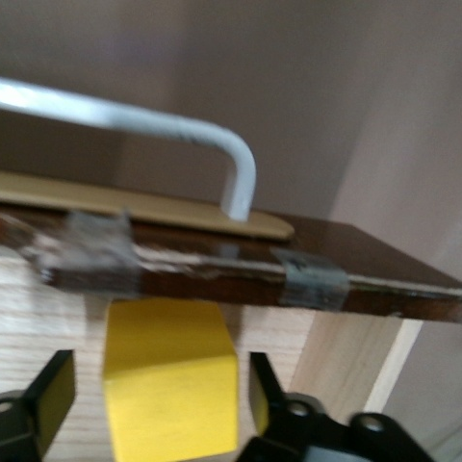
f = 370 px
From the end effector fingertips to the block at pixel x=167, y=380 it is 26 mm.
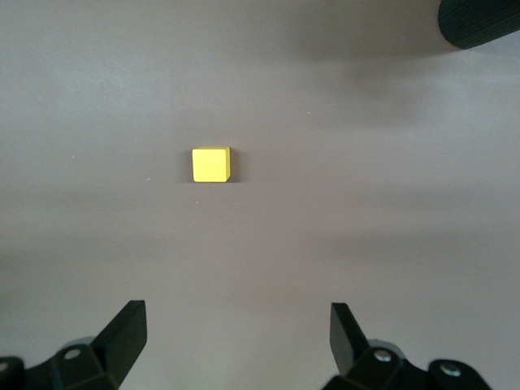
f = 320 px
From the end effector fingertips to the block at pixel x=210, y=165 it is 331 mm.
